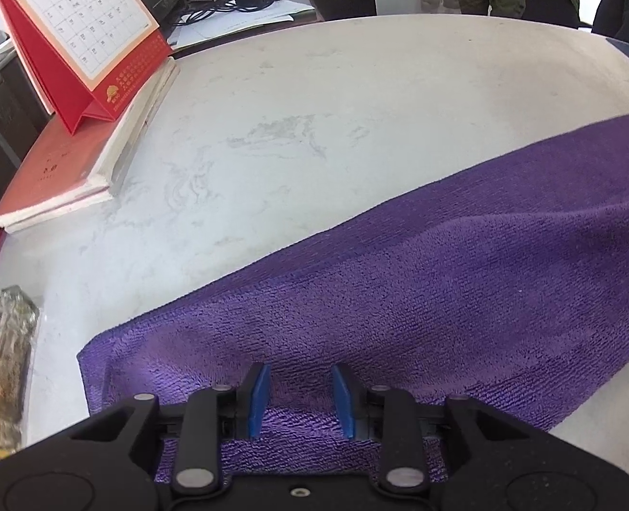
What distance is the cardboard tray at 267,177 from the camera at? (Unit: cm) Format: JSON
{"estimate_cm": null}
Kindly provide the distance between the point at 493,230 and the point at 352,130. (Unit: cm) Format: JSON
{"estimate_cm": 15.6}
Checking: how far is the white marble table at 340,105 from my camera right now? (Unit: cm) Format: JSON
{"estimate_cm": 29.5}
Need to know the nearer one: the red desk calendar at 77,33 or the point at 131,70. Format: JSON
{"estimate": "red desk calendar at 77,33"}
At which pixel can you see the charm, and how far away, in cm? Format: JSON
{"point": null, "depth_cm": null}
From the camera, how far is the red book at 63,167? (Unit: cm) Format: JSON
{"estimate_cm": 28.3}
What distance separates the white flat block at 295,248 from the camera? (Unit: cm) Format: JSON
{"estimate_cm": null}
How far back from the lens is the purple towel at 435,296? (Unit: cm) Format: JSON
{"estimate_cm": 15.2}
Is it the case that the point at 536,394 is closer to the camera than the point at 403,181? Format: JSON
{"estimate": true}
